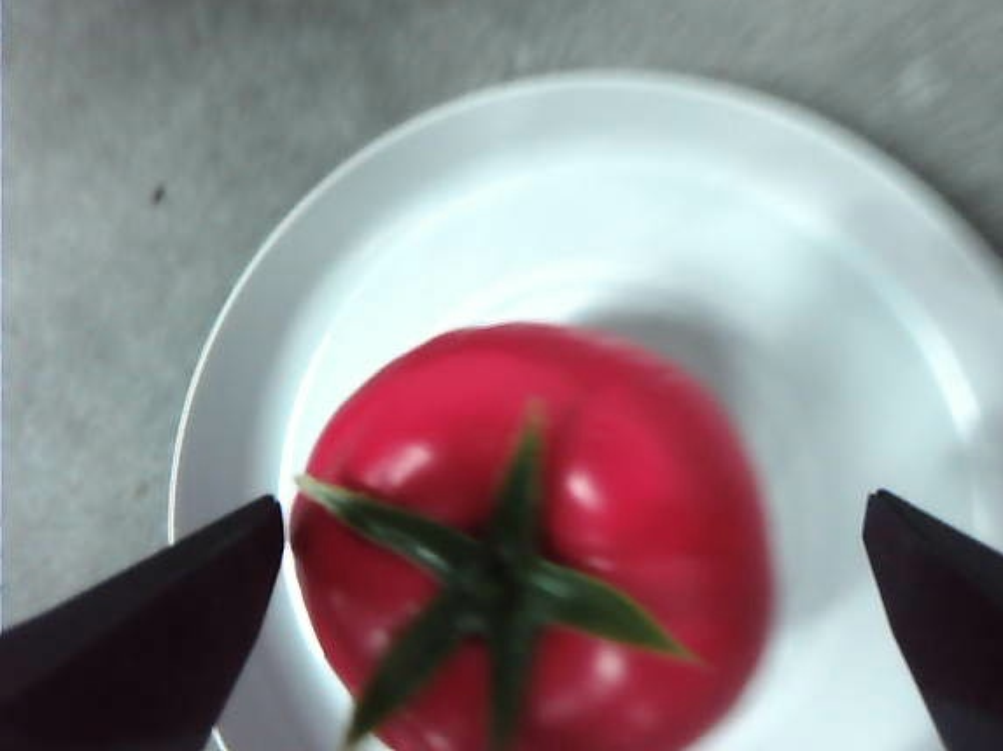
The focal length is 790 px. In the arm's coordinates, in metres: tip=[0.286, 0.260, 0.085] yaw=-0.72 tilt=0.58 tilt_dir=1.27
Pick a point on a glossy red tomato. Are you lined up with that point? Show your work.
Glossy red tomato: at (652, 498)
Going straight down, the gripper lands at: (580, 518)
Gap right in the image ~ 0.013 m
Gap up in the image ~ 0.003 m
Image right, in the arm's axes = (cos(yaw), sin(yaw)) = (cos(-0.72), sin(-0.72)) = (0.752, -0.659)
Image up, in the arm's axes = (-sin(yaw), cos(yaw)) = (0.659, 0.752)
Move = gap right * image right + gap up * image up = 0.013 * (0.752, -0.659) + 0.003 * (0.659, 0.752) = (0.012, -0.006) m
Goal = tip + move = (0.286, 0.260) + (0.012, -0.006) = (0.298, 0.254) m
Length of the move = sqrt(0.012**2 + (-0.006)**2) = 0.013 m
Lined up (within 0.02 m)? 0.013 < 0.02, so yes
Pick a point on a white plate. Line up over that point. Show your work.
White plate: at (697, 217)
Going straight down, the gripper lands at: (580, 518)
Gap right in the image ~ 0.015 m
Gap up in the image ~ 0.061 m
Image right, in the arm's axes = (cos(yaw), sin(yaw)) = (cos(-0.72), sin(-0.72)) = (0.752, -0.659)
Image up, in the arm's axes = (-sin(yaw), cos(yaw)) = (0.659, 0.752)
Move = gap right * image right + gap up * image up = 0.015 * (0.752, -0.659) + 0.061 * (0.659, 0.752) = (0.051, 0.036) m
Goal = tip + move = (0.286, 0.260) + (0.051, 0.036) = (0.337, 0.296) m
Length of the move = sqrt(0.051**2 + 0.036**2) = 0.062 m
Lined up to begin with (within 0.02 m)? 0.062 >= 0.02, so no
